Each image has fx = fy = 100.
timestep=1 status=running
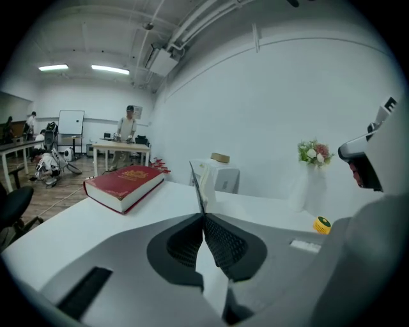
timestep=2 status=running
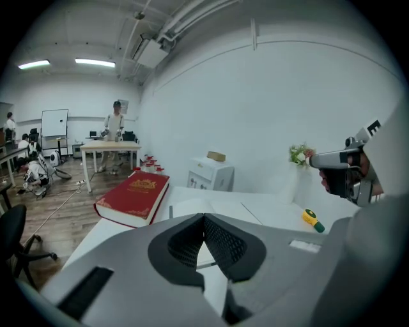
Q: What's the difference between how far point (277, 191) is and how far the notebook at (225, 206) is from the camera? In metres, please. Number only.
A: 0.25
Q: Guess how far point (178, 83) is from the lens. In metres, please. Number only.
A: 1.42
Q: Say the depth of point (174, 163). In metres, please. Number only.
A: 1.54
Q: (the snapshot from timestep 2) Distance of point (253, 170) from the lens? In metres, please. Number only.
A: 0.76
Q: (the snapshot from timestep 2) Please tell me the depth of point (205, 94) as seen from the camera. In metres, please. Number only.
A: 1.04
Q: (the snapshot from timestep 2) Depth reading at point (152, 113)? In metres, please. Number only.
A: 2.23
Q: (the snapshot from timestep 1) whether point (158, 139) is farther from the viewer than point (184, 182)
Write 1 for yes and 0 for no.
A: 1
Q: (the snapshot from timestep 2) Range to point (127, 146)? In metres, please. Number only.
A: 1.47
